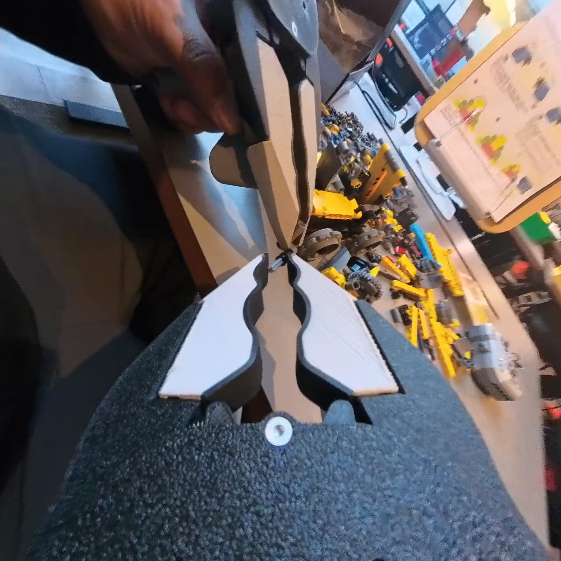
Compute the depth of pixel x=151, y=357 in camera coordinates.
7.3 cm
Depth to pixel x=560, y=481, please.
36.3 cm
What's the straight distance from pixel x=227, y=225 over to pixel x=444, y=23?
310.3 cm
